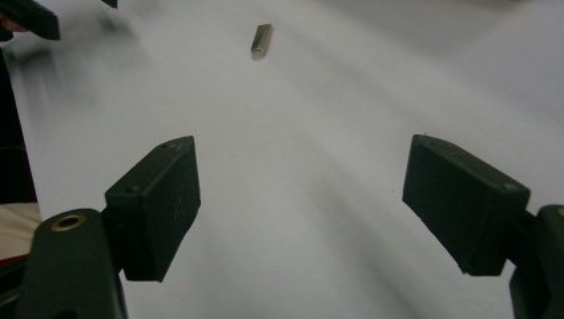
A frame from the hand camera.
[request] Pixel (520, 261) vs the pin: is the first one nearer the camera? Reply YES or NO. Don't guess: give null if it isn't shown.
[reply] YES
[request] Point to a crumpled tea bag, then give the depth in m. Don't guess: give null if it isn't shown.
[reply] null
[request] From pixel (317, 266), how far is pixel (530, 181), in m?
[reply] Close to 0.114 m.
